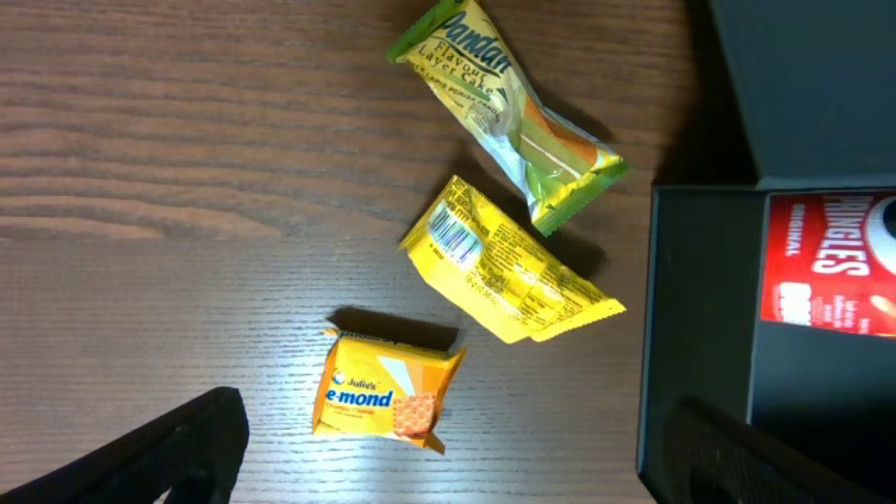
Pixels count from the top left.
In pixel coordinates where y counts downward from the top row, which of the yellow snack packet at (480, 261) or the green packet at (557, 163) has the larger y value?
The yellow snack packet
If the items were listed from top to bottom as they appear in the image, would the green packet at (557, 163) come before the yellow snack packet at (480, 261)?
Yes
